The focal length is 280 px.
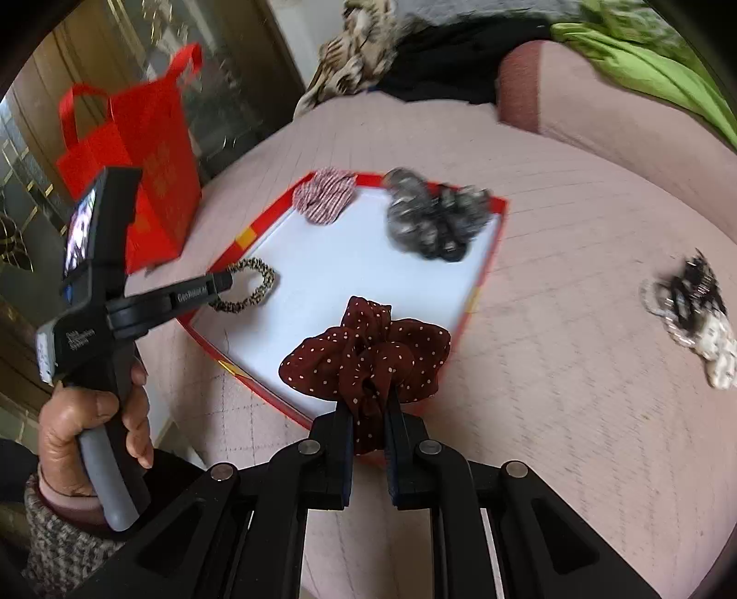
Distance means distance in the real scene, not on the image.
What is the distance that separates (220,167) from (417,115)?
77.2 cm

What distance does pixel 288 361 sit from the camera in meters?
0.132

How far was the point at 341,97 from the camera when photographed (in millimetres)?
635

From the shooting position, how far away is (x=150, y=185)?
282 mm

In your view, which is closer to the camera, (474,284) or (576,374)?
(576,374)

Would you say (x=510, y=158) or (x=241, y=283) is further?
(x=510, y=158)

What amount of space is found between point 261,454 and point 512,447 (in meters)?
0.180

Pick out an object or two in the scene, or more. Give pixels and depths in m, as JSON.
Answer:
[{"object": "maroon polka-dot fabric scrunchie", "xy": [368, 355], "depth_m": 0.123}, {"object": "red-rimmed white tray", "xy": [488, 258], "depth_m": 0.234}]

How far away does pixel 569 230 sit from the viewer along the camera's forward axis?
0.235 meters

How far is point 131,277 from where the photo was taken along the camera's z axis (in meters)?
0.441

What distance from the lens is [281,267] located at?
288mm

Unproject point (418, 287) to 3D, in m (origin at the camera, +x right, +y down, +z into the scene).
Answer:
(0.045, -0.026, 0.233)

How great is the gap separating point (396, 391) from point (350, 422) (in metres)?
0.026

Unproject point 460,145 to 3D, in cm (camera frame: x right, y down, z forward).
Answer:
(15.3, -27.3, 37.0)

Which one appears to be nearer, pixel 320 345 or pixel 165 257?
pixel 320 345

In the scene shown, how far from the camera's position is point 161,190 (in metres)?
0.314

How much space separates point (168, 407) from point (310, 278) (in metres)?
0.210

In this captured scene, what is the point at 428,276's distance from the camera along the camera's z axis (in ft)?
0.777
